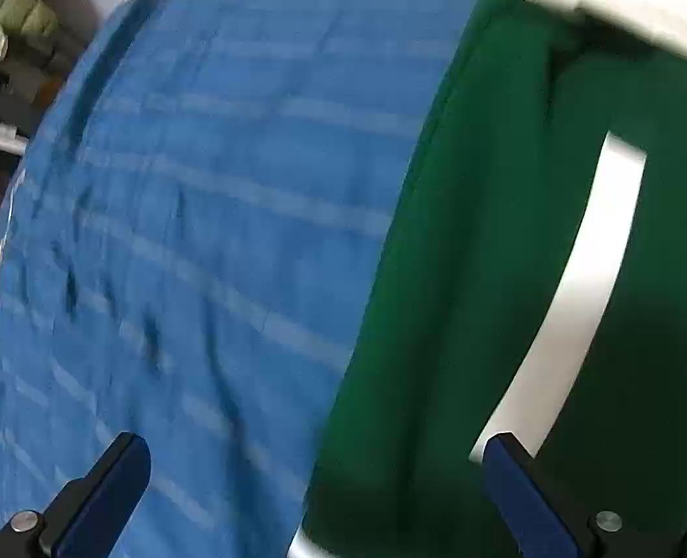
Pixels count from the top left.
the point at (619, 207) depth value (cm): 15.3
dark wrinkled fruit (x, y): Dark wrinkled fruit not found.
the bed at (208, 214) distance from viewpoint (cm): 24.7
